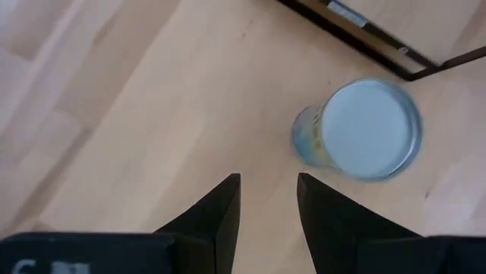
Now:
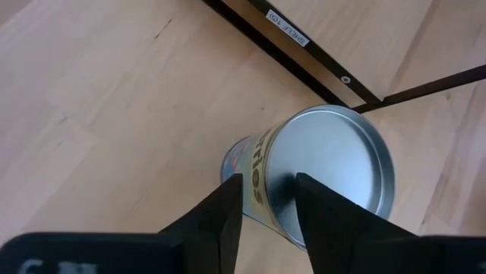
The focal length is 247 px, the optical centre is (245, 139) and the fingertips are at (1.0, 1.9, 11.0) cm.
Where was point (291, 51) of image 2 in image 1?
[353, 31]
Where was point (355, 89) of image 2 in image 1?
[413, 57]
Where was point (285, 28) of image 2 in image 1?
[345, 14]
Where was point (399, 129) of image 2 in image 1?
[469, 87]
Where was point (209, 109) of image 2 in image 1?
[285, 84]
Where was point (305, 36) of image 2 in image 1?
[363, 18]
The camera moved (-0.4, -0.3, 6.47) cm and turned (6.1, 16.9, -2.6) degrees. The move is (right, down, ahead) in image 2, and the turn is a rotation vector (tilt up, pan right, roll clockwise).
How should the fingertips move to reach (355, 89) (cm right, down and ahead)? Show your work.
In image 1: (413, 57)
Lens distortion: small
With the camera's turn undone = (413, 57) rotated by (-6.1, -16.9, 2.6) degrees = (322, 99)
Shift in x = 322 − 355 = -33 px
Pixels from centre = 322 − 245 = 77 px
Depth = (focal length × move right − pixels from centre × move ahead) / shift = (247 × (-0.4) − 77 × 6.47) / (-33) = (-98.8 − 498.19) / (-33) = -596.99 / (-33) = 18.1 cm
Right of the camera = (x − centre x) × depth / focal length = (355 − 245) × 18.1 / 247 = 8.1 cm
Down from the camera = (y − centre y) × depth / focal length = (89 − 139) × 18.1 / 247 = -3.7 cm
Offset = (right, down, depth) − fingertips = (8.1, -3.7, 18.1) − (1.0, 1.9, 11.0) = (7.1, -5.6, 7.1) cm
Would the fingertips close on that exact spot? no
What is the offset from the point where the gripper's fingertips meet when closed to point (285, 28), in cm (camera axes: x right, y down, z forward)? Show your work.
In image 1: (345, 14)
Lens distortion: small
With the camera's turn undone = (345, 14) rotated by (-6.1, -16.9, 2.6) degrees = (269, 55)
Shift in y = 55 − 28 = 27 px
Pixels from centre = 55 − 139 = -84 px
Depth = (focal length × move down − pixels from centre × move ahead) / shift = (247 × (-0.3) − (-84) × 6.47) / 27 = (-74.1 − (-543.48)) / 27 = 469.38 / 27 = 17.4 cm
Right of the camera = (x − centre x) × depth / focal length = (285 − 245) × 17.4 / 247 = 2.8 cm
Down from the camera = (y − centre y) × depth / focal length = (28 − 139) × 17.4 / 247 = -7.8 cm
Offset = (right, down, depth) − fingertips = (2.8, -7.8, 17.4) − (1.0, 1.9, 11.0) = (1.8, -9.7, 6.4) cm
Would the fingertips close on that exact spot? no
